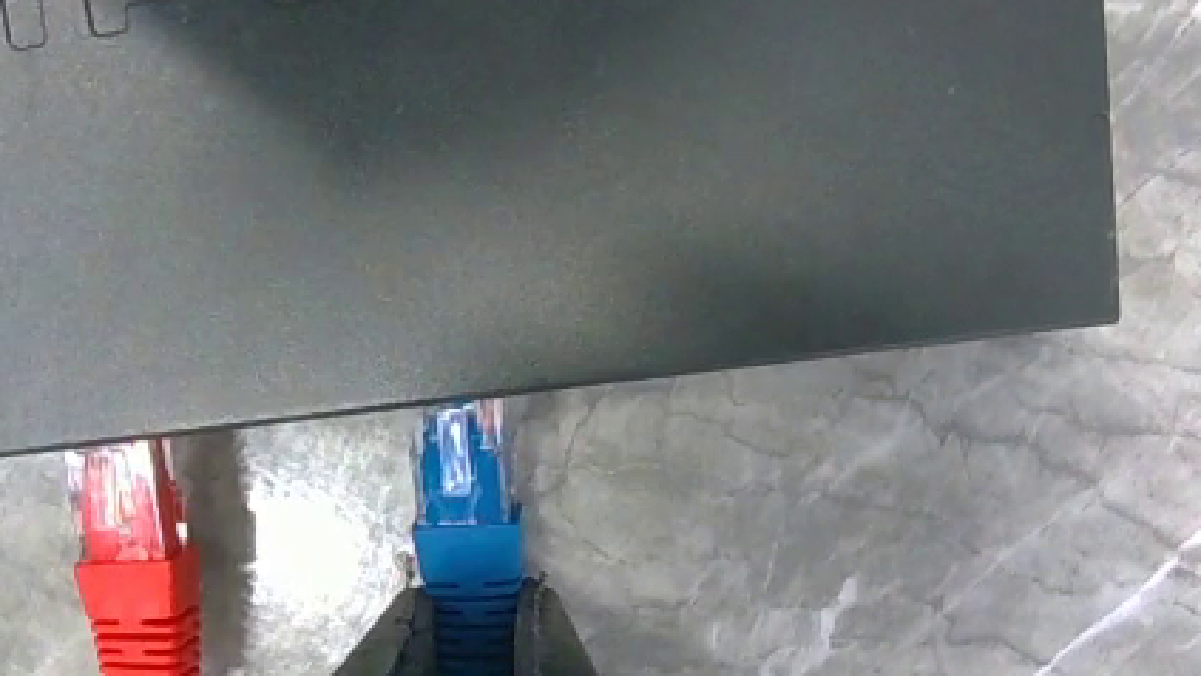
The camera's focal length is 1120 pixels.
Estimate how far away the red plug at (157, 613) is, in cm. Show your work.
Real span ≈ 1.4 cm
Edge pixels: (92, 630), (197, 604)
Apparent span = sqrt((197 - 92)^2 + (630 - 604)^2) = 108 px
Depth = focal length * real span / apparent span = 1120 * 1.4 / 108 = 14.5 cm
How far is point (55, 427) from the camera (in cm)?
12.9
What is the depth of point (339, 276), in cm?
12.2
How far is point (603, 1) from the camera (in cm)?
11.3
